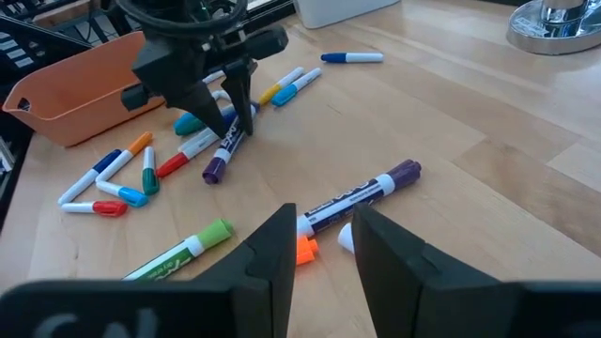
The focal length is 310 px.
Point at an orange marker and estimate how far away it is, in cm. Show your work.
Position in the image: (126, 155)
Endpoints: (98, 181), (150, 133)
Span in the image = √((150 − 98)² + (181 − 133)²) = 71 px
Actual span ≈ 8.5 cm
Depth = focal length × actual span ÷ span in the image = 310 × 8.5 ÷ 71 = 37.1 cm
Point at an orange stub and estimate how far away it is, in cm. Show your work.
Position in the image: (307, 248)
Endpoints: (307, 238), (307, 262)
Span in the image = 262 − 238 = 24 px
Actual span ≈ 1.8 cm
Depth = focal length × actual span ÷ span in the image = 310 × 1.8 ÷ 24 = 23.2 cm
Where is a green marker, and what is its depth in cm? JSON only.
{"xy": [165, 264], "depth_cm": 23.8}
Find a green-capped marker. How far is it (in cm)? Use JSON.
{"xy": [151, 186], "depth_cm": 32.1}
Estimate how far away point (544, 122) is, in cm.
27.0
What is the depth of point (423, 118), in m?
0.310
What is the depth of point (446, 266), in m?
0.064
